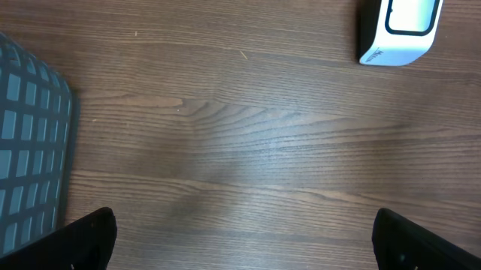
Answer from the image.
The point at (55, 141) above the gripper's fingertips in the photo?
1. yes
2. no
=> 1
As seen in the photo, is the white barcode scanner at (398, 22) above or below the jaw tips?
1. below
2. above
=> 2
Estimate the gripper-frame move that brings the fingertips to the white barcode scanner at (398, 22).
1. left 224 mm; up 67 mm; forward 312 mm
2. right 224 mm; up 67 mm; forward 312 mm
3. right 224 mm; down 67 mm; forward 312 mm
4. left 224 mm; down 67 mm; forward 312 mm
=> 2
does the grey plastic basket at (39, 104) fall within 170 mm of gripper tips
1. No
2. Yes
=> 1
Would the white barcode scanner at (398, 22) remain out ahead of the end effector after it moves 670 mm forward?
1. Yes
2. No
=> 2
